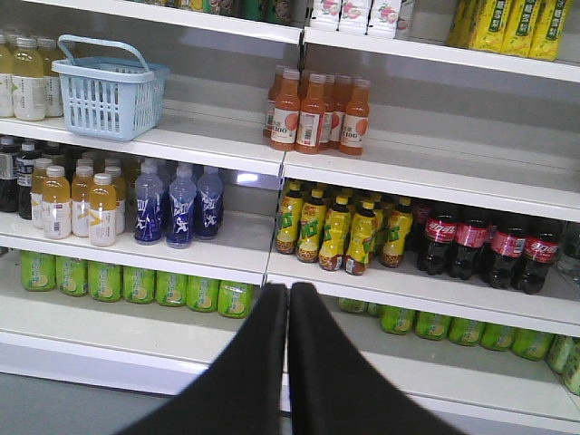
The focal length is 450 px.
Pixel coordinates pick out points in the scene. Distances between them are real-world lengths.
**how far away is the spot at (44, 333) from the spot at (185, 213)
No need to be exact. Say it as you would aloud.**
Forty-nine centimetres.

**how far away is the spot at (221, 101) from the spot at (431, 379)
No need to be exact. Say it as you would aloud.**
Ninety-nine centimetres.

**how far away is the spot at (551, 246) from the spot at (499, 175)
No need to be exact. Say it as you would aloud.**
Twenty-two centimetres.

**Estimate the camera's range to the spot at (551, 246). No need to be exact. Say it as you would aloud.**
One hundred eighteen centimetres.

**What's the depth to the spot at (499, 175)? No need to be exact. Say it as you would aloud.**
One hundred twenty-three centimetres.

